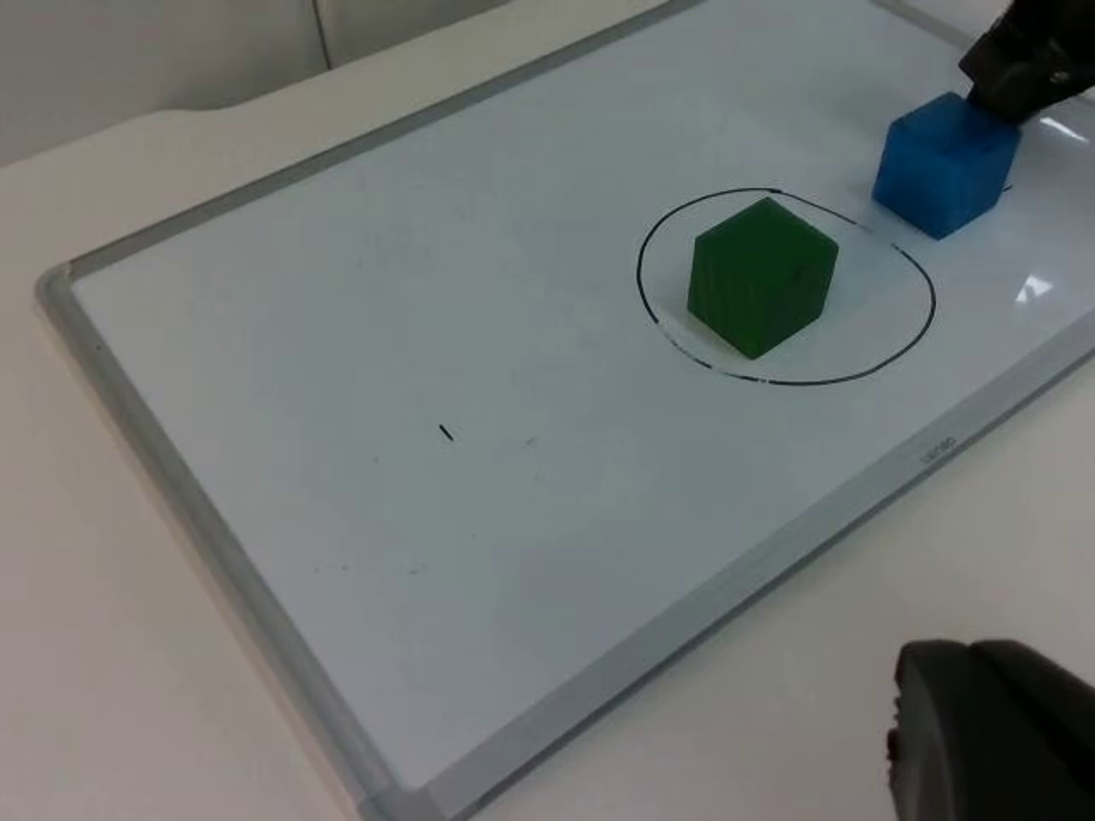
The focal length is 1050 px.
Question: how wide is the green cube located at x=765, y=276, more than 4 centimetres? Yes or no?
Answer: Yes

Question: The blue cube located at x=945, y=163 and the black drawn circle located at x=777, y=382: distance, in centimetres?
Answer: 15.6

